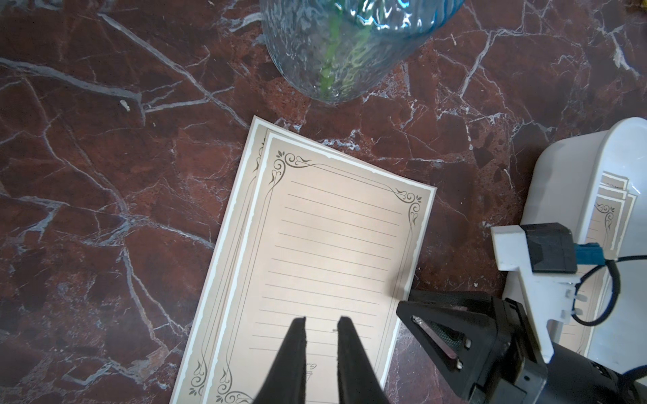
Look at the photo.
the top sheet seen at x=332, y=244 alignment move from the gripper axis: Right: 10 mm and down: 53 mm
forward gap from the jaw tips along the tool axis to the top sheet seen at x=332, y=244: 123 mm
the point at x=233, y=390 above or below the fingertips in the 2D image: Below
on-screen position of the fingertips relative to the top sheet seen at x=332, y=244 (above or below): Below
